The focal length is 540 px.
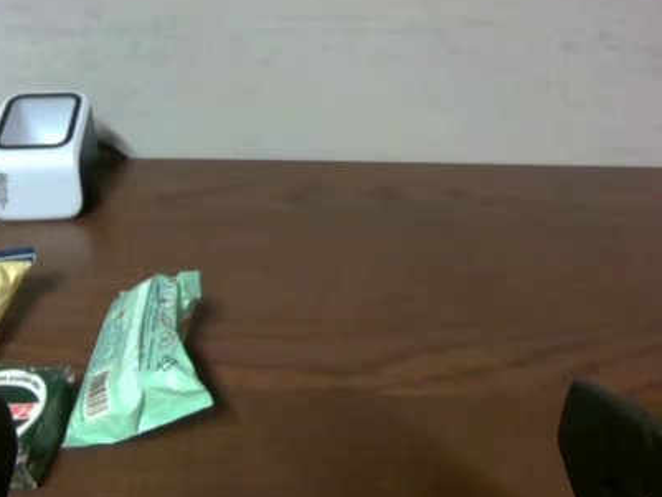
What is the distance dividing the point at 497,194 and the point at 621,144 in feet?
0.585

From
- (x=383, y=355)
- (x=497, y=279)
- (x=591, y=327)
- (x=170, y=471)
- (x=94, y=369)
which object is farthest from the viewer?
(x=497, y=279)

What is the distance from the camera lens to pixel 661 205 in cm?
56.3

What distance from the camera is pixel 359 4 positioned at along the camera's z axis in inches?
21.04

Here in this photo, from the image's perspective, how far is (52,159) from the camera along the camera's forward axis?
1.462 ft

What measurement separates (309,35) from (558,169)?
318 millimetres

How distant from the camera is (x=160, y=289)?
32.5 cm

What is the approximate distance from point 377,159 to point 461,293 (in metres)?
0.252

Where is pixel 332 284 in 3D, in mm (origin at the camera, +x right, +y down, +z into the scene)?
(0, 28, 416)

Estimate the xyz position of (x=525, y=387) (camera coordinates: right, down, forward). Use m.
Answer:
(0.117, 0.084, 0.338)

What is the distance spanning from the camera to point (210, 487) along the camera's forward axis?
0.865 feet

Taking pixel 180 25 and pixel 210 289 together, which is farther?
pixel 180 25

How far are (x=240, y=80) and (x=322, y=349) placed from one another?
337 millimetres

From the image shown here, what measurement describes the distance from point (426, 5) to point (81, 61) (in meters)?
0.362

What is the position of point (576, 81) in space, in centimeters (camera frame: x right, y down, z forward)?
(25.9, -17.7, 59.1)

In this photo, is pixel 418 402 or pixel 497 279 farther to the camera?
pixel 497 279

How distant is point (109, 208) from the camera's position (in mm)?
500

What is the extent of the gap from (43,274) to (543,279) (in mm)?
396

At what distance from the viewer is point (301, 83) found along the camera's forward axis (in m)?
0.573

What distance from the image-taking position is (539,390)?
13.27 inches

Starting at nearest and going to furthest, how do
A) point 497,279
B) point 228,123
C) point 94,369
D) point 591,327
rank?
point 94,369, point 591,327, point 497,279, point 228,123

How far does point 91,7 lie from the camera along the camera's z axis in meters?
0.516

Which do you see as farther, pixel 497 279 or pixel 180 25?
pixel 180 25
